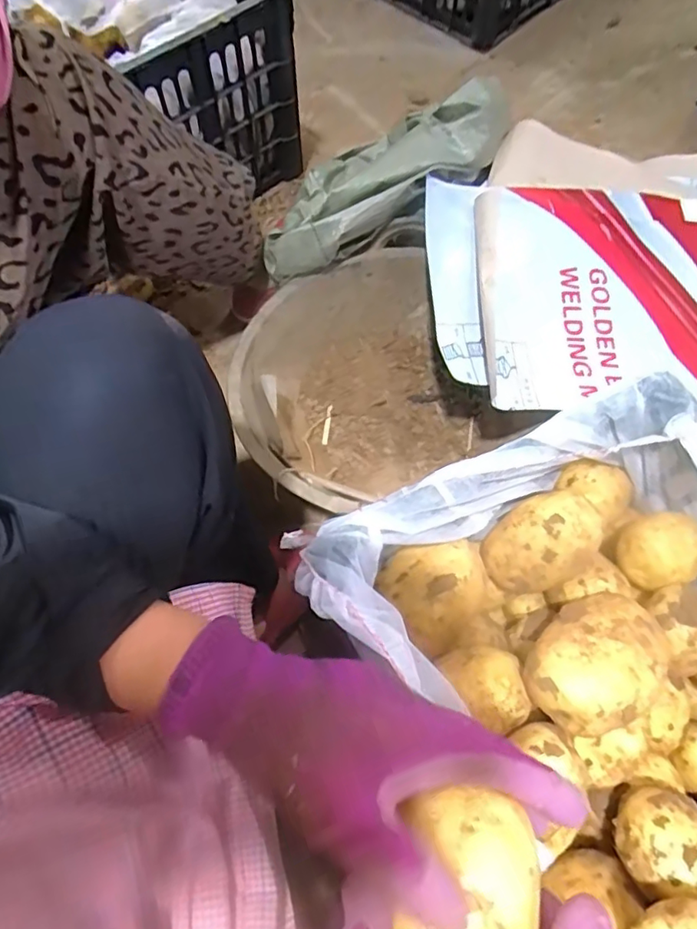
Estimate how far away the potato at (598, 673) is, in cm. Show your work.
Edges: (643, 607), (554, 722)
True size ≈ 10.7 cm
Size in pixels = √((643 - 554)² + (722 - 607)²) = 145 px
Focal length ≈ 570 px
Distance = focal length × true size / size in pixels = 570 × 10.7 / 145 = 42.1 cm
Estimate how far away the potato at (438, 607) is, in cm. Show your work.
Edges: (431, 544), (431, 660)
True size ≈ 9.6 cm
Size in pixels = 660 - 544 = 116 px
Distance = focal length × true size / size in pixels = 570 × 9.6 / 116 = 47.2 cm
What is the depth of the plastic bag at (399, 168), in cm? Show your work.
Edges: (265, 258), (510, 121)
True size ≈ 34.8 cm
Size in pixels = √((510 - 265)² + (258 - 121)²) = 281 px
Distance = focal length × true size / size in pixels = 570 × 34.8 / 281 = 70.6 cm
